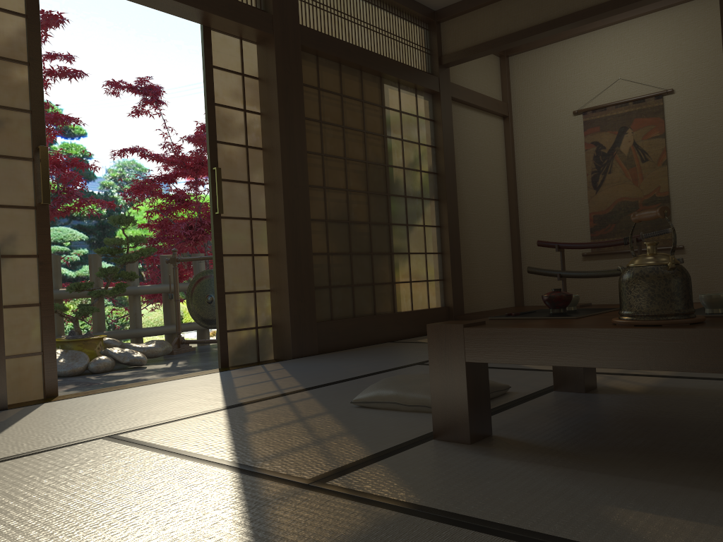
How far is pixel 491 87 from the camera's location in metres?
6.75

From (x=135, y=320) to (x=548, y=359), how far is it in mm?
5510

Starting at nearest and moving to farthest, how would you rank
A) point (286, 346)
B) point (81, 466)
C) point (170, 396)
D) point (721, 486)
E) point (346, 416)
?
point (721, 486) → point (81, 466) → point (346, 416) → point (170, 396) → point (286, 346)

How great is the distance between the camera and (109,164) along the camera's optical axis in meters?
9.86

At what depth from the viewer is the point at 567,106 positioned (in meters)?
6.52

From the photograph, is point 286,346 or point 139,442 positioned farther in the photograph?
point 286,346

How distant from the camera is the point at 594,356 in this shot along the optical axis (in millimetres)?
1572

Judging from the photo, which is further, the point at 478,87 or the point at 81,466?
the point at 478,87

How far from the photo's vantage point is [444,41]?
5884mm

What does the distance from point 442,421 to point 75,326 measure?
438 centimetres

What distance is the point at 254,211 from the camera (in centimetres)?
434

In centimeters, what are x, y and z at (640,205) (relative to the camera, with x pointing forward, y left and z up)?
(605, -270, 63)

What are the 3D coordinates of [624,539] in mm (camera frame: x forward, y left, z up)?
(1124, -472, -482)

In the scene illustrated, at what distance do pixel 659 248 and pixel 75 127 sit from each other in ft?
27.3

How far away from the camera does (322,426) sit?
2.16 metres

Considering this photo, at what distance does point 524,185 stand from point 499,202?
37 cm

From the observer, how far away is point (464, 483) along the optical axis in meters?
1.48

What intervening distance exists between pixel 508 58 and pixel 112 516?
6624mm

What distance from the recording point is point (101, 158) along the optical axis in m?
9.79

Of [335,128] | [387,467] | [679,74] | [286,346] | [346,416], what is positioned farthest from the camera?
[679,74]

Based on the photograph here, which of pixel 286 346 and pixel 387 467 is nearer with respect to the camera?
pixel 387 467

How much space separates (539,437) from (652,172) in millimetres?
4908

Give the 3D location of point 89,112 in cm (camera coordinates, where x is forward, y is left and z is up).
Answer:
(972, 423, 246)
